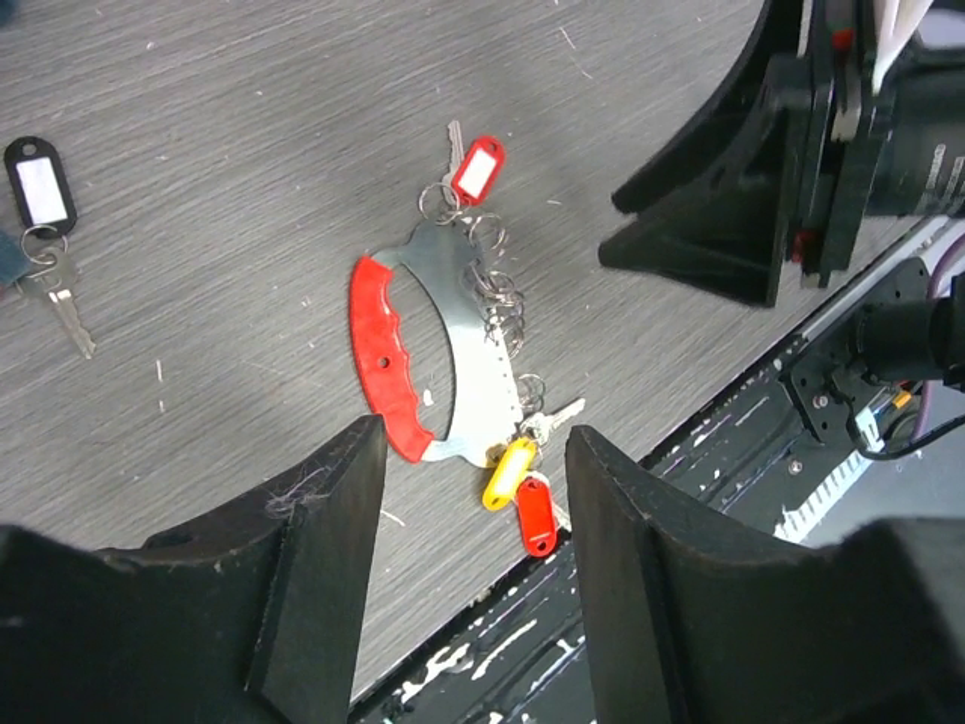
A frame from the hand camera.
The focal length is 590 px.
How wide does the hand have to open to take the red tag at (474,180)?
~2.2 cm.
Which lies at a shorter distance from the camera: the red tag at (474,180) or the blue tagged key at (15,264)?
The blue tagged key.
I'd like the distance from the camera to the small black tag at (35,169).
~26.7 cm.
